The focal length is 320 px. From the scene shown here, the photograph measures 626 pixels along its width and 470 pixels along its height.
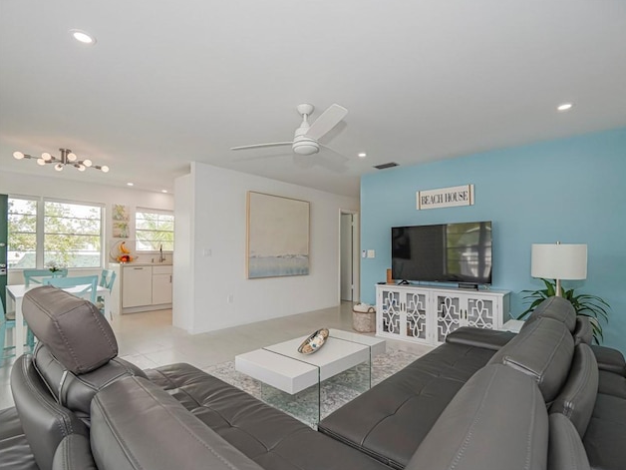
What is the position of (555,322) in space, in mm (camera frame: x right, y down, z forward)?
(1225, 443, 1626)

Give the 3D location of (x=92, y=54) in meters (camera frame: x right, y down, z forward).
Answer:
(-1.45, -1.19, 2.13)

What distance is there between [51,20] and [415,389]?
9.49 feet

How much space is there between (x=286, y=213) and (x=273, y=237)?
21.4 inches

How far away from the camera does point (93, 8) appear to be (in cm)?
172

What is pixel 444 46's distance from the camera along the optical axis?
203 centimetres

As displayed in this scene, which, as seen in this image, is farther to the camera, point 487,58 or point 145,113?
point 145,113

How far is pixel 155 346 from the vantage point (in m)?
4.02

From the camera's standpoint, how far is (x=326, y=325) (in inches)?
202

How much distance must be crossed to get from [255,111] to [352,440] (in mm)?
2665

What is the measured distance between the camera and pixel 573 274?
8.98ft

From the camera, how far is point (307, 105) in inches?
109

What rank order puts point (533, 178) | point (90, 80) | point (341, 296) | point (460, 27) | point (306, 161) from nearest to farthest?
point (460, 27), point (90, 80), point (533, 178), point (306, 161), point (341, 296)

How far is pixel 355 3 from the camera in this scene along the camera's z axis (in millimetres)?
1671

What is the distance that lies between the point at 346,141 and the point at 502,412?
11.1 ft

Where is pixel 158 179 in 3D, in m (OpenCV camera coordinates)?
(-2.75, -1.00, 5.79)

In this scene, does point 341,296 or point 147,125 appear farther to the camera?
point 341,296

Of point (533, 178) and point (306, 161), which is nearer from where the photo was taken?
point (533, 178)

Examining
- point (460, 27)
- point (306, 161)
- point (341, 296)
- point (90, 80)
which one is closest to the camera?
point (460, 27)

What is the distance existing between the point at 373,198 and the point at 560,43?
335cm

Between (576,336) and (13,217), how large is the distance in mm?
7451

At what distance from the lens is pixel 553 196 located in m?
3.70

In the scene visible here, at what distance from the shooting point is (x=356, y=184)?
6.08 metres
